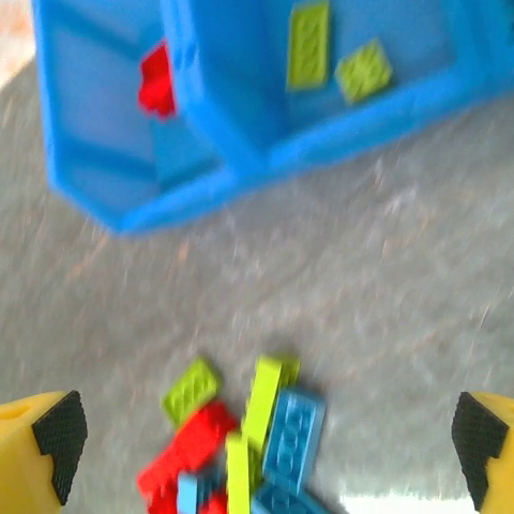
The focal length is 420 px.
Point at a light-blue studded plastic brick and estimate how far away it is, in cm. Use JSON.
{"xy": [299, 412], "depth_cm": 30.4}
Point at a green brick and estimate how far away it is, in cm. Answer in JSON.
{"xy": [363, 72], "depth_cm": 29.1}
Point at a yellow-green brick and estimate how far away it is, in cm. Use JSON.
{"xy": [308, 34], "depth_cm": 32.2}
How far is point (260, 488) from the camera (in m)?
0.313
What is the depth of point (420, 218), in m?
0.287
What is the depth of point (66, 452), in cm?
8.6
